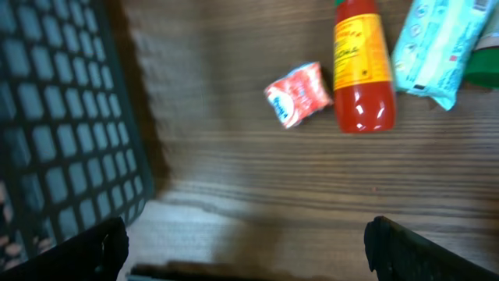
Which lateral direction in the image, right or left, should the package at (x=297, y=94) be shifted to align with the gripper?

Left

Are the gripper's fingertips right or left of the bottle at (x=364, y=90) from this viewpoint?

Left

